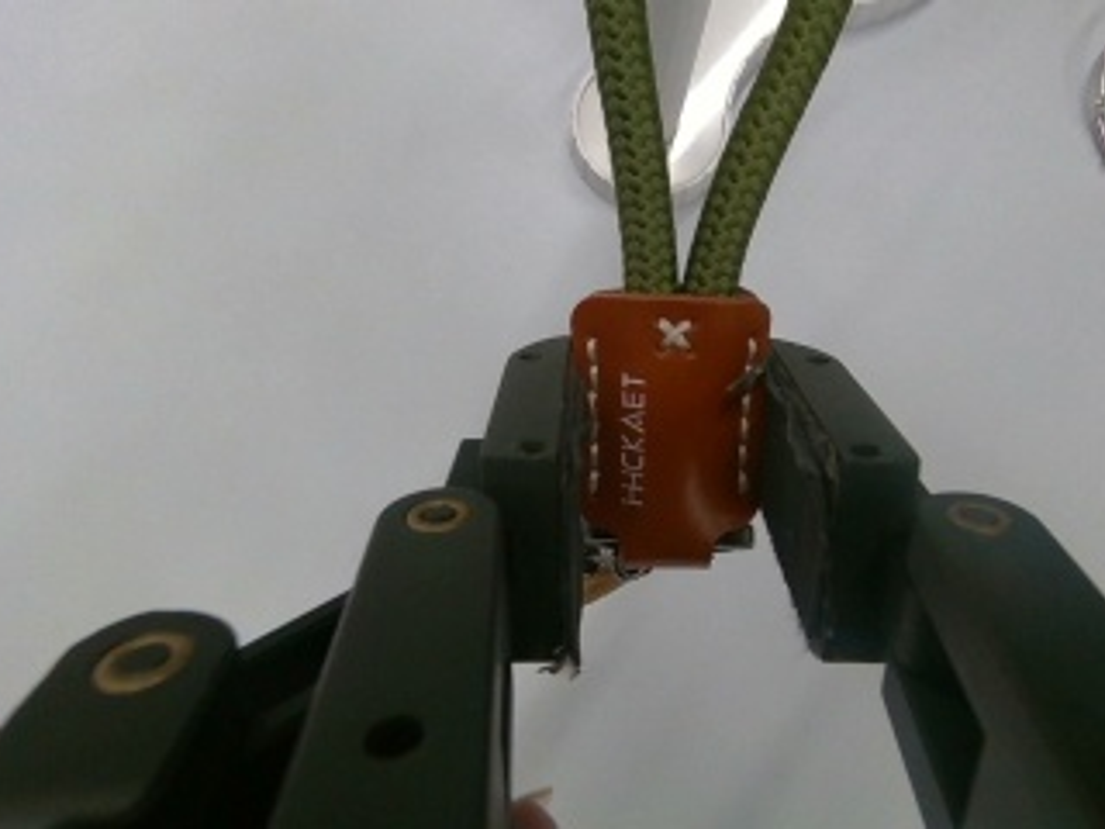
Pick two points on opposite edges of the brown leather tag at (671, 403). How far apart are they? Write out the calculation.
True size: about 3.7 cm
Edges: (671, 295), (671, 564)
Apparent size = 564 - 295 = 269 px
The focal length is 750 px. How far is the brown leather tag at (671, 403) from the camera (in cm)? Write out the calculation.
Depth = focal length * true size / apparent size = 750 * 3.7 / 269 = 10.3 cm
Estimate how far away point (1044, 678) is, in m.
0.056
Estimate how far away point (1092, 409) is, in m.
0.285
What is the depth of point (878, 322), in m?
0.282
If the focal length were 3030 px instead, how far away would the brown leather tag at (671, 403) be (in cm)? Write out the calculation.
Depth = focal length * true size / apparent size = 3030 * 3.7 / 269 = 41.7 cm
